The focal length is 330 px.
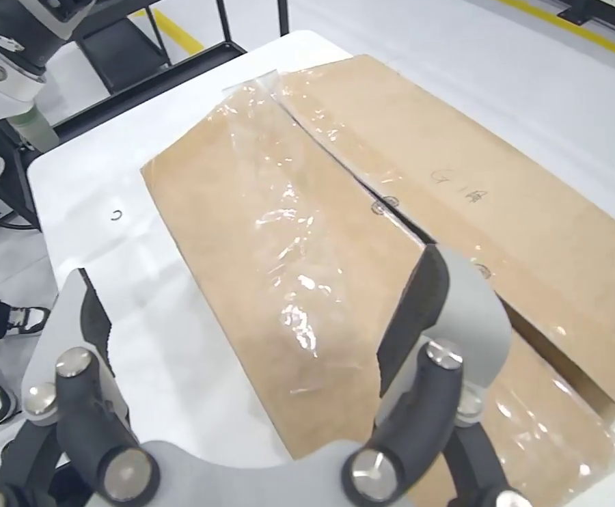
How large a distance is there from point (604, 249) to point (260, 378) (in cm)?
20.8

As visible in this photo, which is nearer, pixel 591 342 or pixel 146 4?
pixel 591 342

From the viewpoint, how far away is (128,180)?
45.9 centimetres

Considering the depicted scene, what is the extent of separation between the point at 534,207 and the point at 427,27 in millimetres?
1934

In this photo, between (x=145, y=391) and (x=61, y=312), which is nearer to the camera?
(x=61, y=312)

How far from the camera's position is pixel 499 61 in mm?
1555

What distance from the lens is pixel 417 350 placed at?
83 millimetres

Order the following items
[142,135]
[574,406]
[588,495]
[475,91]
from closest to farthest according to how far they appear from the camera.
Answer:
[574,406], [588,495], [142,135], [475,91]

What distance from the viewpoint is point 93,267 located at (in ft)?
1.269

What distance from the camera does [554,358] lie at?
161 mm

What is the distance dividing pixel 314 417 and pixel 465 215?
0.141m

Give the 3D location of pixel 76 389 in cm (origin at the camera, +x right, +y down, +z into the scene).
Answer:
(-5.2, 3.1, 6.9)

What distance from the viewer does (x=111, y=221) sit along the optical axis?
422 millimetres

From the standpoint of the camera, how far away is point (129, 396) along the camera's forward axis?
0.315m

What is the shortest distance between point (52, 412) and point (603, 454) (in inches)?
7.61

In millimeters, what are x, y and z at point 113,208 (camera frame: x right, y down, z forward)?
(-274, -57, 433)

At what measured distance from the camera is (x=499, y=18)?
5.667 ft

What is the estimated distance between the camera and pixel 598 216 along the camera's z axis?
0.699 ft

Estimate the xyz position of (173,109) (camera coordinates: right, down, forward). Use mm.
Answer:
(-234, -243, 538)

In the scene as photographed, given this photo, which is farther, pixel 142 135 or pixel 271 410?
pixel 142 135

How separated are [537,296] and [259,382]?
147 mm

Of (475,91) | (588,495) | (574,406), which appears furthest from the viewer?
(475,91)

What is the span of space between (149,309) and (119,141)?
1.026ft
